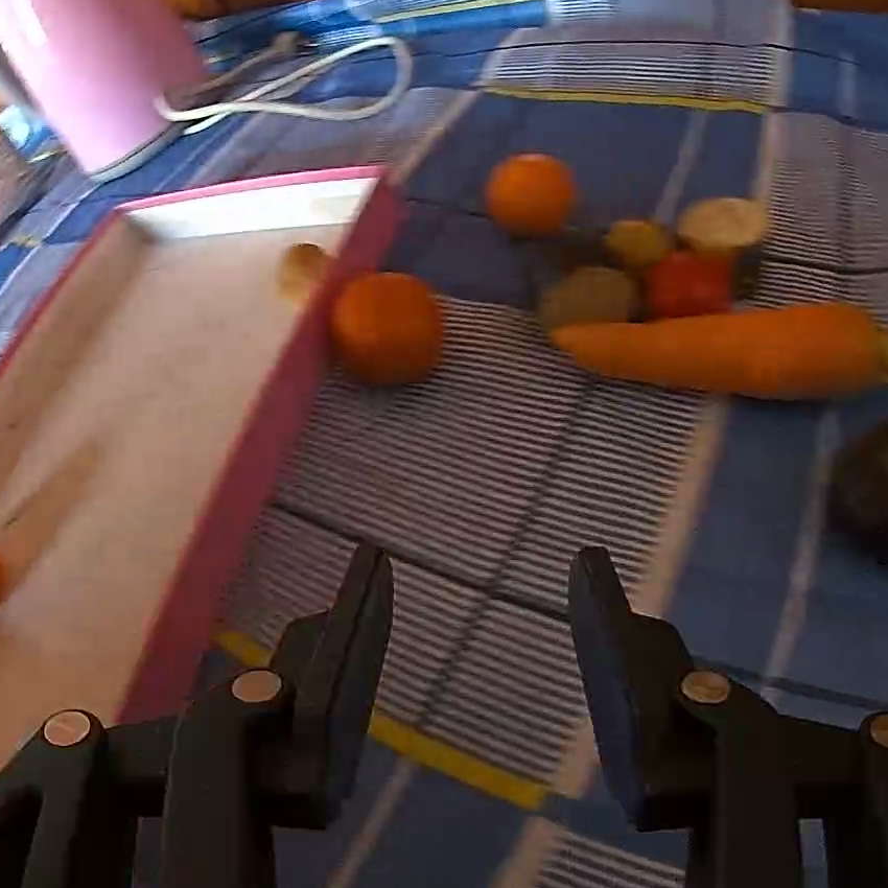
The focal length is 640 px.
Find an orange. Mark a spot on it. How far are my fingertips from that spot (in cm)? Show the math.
Where the fingertips would meet: pixel (485, 569), depth ~ 12.9 cm
Orange: pixel (386, 317), depth ~ 20.9 cm
Ahead = object depth - fingertip depth = 20.9 - 12.9 = 8.0 cm
Right of the fingertips ~ -3.2 cm
Down from the fingertips ~ -6.1 cm
Distance = sqrt(ahead**2 + right**2 + down**2) = sqrt(8.0**2 + (-3.2)**2 + (-6.1)**2) = 10.6 cm
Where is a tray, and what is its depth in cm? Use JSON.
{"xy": [118, 453], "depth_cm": 23.8}
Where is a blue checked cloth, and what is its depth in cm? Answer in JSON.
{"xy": [879, 152], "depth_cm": 24.3}
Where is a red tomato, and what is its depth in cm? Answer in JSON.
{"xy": [687, 283], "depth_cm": 20.3}
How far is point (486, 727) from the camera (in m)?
0.147
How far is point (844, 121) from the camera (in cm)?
25.9
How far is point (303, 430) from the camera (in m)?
0.223
